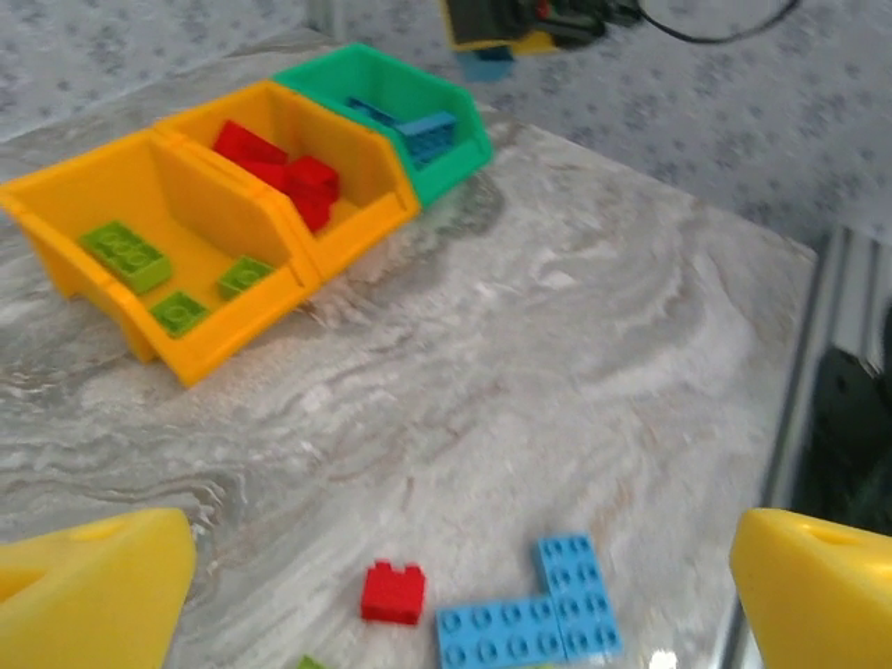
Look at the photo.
left or right of the gripper, the studded blue brick at (516, 633)? Answer in a sentence.
Answer: It's right for the studded blue brick at (516, 633).
left or right of the gripper, the lime green brick at (131, 258)? Answer in a sentence.
Answer: It's left for the lime green brick at (131, 258).
left or right of the gripper, the small blue brick at (565, 558)? Answer in a sentence.
Answer: It's right for the small blue brick at (565, 558).
How far ahead, along the approach direction, is the lime green brick at (131, 258) from the gripper fingers, in m? Tell me briefly.
Answer: 0.319 m more.
What is the projected distance from the fingertips to the small blue brick at (565, 558) along the approach direction, in m? Tell me briefly.
Answer: 0.157 m more.
How far does the arm still need to advance before the fingertips are even with the studded blue brick at (516, 633), in m? Tell me briefly.
Answer: Looks like 0.118 m.
